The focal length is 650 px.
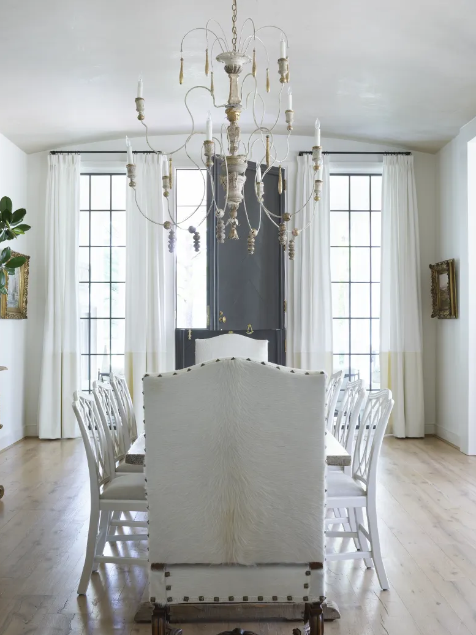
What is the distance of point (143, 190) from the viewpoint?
22.6 feet

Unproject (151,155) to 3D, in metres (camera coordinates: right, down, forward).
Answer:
(-0.93, -1.75, 6.95)

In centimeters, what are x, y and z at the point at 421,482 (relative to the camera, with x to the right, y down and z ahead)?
(142, 128, 502)

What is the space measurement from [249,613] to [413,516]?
1772 mm

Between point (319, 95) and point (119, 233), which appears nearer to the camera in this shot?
point (319, 95)

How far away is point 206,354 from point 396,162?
3386mm

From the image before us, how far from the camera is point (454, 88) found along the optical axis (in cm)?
518

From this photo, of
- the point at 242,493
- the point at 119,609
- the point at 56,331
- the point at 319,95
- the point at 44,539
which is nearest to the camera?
the point at 242,493

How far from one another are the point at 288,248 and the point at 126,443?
146cm

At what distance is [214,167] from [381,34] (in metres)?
2.60

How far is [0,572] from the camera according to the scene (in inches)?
127

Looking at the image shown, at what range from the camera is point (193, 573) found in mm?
2120

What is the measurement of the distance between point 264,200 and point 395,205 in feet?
4.94

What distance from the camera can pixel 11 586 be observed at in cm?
306

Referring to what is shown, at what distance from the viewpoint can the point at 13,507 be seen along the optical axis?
14.2 ft

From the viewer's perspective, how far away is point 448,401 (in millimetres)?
6700

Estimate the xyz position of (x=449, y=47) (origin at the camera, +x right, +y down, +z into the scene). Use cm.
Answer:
(143, -182, 439)

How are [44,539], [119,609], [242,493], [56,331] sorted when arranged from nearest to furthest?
[242,493] → [119,609] → [44,539] → [56,331]

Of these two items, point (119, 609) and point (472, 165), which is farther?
point (472, 165)

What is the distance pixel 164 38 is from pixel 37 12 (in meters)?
0.87

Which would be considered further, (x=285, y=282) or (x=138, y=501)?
(x=285, y=282)

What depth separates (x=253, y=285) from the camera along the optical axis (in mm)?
6517

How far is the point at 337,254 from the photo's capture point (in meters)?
7.32
